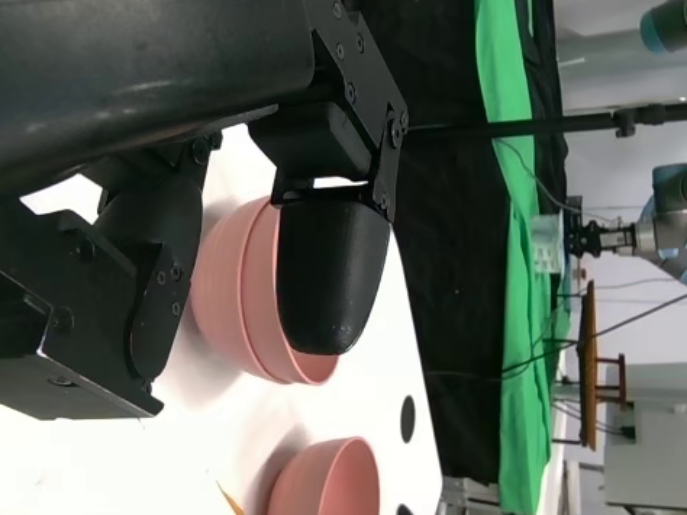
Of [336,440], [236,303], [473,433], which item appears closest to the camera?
[236,303]

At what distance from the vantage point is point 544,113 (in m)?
1.375

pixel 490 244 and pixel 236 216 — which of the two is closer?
pixel 236 216

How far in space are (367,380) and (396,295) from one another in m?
0.136

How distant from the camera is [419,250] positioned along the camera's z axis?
1.049 metres

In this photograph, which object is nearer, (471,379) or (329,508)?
(329,508)

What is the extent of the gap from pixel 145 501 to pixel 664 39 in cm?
190.1

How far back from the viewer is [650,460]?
4.969 feet

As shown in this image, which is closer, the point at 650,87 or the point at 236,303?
the point at 236,303

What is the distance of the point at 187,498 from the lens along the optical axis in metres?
0.350

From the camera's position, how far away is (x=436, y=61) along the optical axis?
0.977 m

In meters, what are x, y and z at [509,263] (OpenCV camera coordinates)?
(0.284, 0.009, 0.997)

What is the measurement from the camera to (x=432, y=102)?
999mm

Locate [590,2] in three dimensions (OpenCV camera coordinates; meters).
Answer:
(1.032, -1.068, 2.381)

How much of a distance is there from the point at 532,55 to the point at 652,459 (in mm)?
1073

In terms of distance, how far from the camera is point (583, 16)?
238.6cm

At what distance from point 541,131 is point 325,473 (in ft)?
2.427

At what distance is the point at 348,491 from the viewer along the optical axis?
48.4cm

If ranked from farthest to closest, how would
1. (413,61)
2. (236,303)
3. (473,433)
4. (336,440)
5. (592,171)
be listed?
(592,171) → (473,433) → (413,61) → (336,440) → (236,303)

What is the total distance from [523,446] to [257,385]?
2.814 feet

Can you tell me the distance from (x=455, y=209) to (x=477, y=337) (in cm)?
24.4

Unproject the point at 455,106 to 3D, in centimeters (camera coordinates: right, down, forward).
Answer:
(19.4, -26.1, 99.0)

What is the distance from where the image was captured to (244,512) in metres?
0.405
